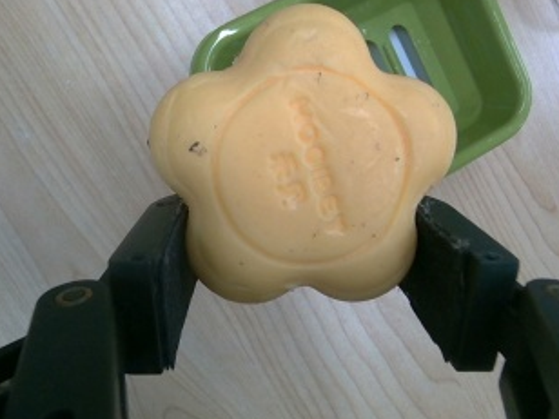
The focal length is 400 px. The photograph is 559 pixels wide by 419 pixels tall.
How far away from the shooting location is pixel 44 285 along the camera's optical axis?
168 millimetres

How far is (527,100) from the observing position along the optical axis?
0.161 m

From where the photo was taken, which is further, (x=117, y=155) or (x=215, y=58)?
(x=117, y=155)

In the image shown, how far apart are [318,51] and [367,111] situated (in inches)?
0.49

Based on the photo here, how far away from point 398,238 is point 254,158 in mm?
29

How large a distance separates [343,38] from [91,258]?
5.91 inches

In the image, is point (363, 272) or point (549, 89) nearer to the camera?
point (363, 272)

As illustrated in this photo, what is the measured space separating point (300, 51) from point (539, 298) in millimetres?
56

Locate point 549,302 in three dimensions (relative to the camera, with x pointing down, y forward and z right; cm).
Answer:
(1.5, 6.3, 4.3)

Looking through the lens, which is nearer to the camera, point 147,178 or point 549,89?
point 147,178

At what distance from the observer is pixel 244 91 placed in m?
0.063

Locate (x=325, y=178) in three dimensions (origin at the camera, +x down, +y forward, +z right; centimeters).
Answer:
(-0.5, 6.4, 0.7)

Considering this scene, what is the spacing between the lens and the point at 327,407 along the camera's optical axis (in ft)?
0.625

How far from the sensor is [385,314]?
199 millimetres

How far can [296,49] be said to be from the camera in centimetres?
6.3

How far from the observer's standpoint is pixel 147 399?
17.9cm

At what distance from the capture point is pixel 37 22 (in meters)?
0.164
